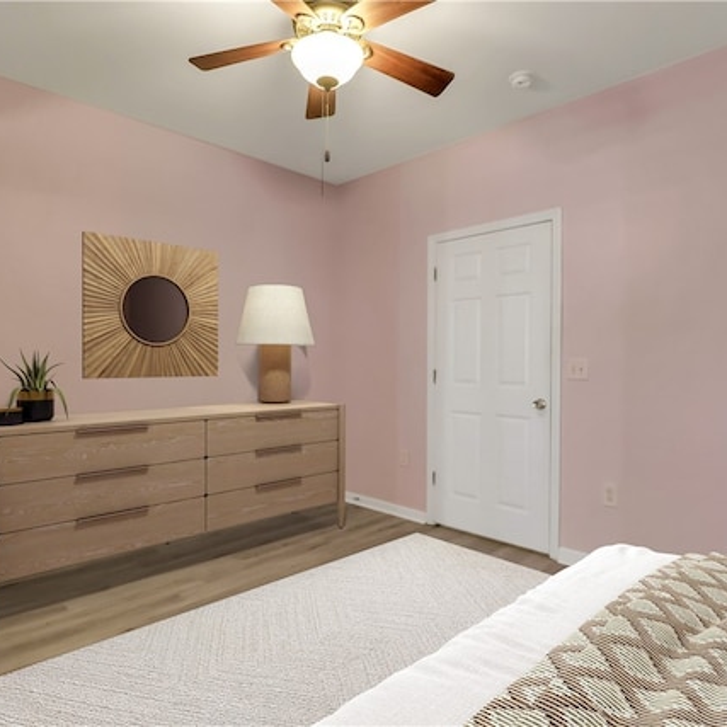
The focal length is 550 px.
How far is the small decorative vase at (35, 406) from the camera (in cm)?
250.6
